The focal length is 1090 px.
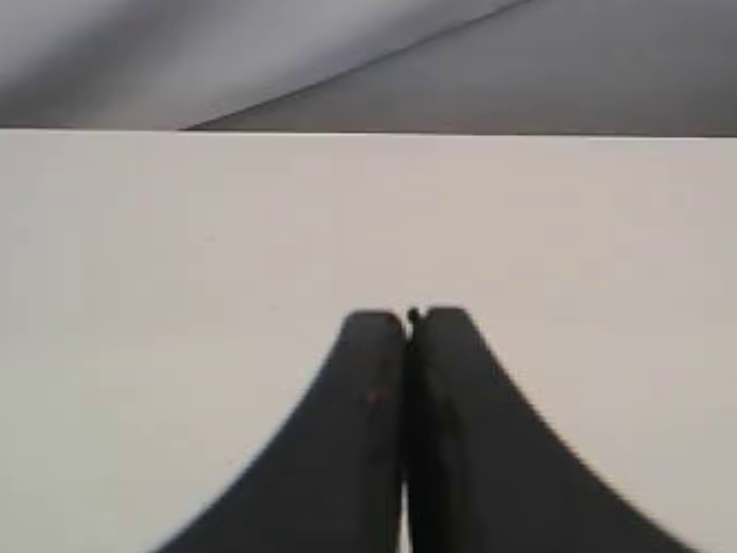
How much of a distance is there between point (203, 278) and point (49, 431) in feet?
0.411

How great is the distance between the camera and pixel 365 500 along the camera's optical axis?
0.080 meters

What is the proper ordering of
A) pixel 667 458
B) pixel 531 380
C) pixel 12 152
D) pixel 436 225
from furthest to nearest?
pixel 12 152 → pixel 436 225 → pixel 531 380 → pixel 667 458

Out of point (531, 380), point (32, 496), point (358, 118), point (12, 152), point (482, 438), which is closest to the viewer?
point (482, 438)

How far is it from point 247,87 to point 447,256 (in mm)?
438

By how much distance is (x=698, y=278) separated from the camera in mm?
567

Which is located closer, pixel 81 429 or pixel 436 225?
pixel 81 429

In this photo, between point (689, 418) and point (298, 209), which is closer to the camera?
point (689, 418)

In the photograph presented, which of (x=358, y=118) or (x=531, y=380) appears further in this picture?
(x=358, y=118)

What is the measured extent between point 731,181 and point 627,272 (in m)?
0.147

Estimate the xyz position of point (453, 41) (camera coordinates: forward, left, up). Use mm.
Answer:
(971, -77, 212)

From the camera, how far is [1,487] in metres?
0.422

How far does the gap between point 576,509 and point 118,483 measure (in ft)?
1.207

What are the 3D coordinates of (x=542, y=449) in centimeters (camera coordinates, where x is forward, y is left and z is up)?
(8.8, -1.4, -1.3)

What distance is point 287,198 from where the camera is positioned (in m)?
0.628

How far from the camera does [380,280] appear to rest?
1.816 ft

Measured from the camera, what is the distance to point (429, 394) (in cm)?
9.8

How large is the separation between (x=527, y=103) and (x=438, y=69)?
0.097 metres

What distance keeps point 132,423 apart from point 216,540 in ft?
1.289

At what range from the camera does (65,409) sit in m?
0.461

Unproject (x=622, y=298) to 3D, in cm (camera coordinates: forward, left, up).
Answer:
(54.8, -12.7, -1.1)

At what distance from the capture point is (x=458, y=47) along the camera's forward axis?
0.975 meters

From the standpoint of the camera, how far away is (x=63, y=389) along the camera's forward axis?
472mm
